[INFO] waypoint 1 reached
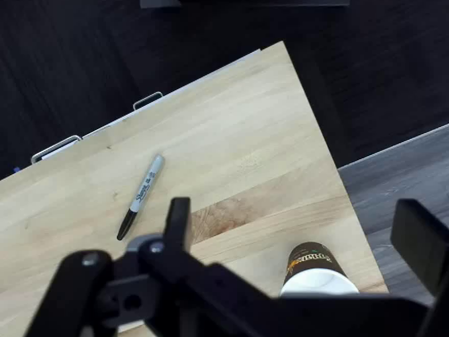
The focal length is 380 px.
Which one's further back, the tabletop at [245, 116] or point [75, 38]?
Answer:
Point [75, 38]
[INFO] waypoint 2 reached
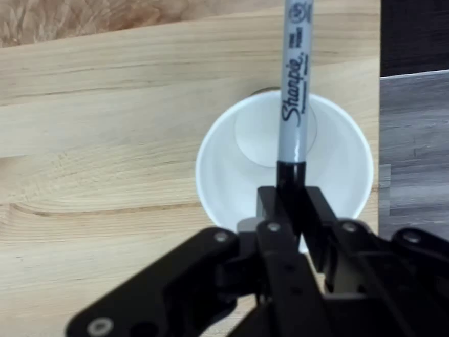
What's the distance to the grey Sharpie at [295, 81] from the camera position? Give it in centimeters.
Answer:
15.5 cm
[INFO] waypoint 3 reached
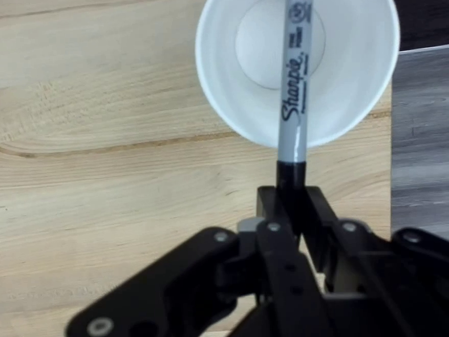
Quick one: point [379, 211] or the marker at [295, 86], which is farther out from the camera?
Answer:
Point [379, 211]
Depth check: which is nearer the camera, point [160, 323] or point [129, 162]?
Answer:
Point [160, 323]
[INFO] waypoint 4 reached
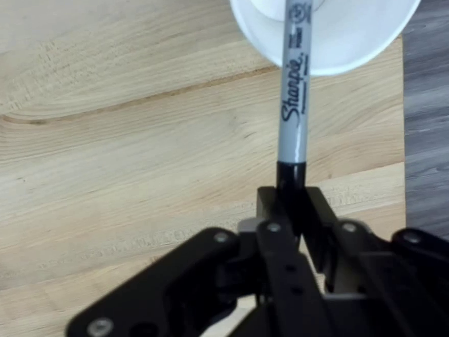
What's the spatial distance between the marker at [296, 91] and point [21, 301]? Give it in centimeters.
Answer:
37.8 cm
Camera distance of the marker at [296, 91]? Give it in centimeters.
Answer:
15.5 cm
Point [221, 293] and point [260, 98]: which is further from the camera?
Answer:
Point [260, 98]
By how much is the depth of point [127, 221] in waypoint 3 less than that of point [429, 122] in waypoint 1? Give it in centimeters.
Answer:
92.2 cm
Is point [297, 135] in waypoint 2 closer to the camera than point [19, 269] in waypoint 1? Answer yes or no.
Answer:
Yes
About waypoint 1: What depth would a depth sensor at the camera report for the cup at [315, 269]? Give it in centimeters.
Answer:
39.0 cm
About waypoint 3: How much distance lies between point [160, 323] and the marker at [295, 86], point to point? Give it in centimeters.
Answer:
10.8 cm
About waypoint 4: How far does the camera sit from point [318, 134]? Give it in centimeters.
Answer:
31.5 cm
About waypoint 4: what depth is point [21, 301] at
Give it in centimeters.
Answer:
39.0 cm
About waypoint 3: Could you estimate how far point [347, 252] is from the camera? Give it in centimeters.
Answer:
11.3 cm
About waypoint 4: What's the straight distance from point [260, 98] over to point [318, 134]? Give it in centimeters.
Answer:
6.0 cm
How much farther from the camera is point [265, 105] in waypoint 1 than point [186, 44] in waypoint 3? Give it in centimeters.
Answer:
19.9 cm
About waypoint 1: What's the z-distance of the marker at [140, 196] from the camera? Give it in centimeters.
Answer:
50.3 cm
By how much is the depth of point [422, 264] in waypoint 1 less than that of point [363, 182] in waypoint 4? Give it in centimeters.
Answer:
20.1 cm
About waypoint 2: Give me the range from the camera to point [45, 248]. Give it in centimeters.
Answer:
34.8 cm
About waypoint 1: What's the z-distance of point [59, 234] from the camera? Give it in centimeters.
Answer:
54.3 cm
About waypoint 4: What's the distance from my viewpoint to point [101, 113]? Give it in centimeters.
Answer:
30.0 cm
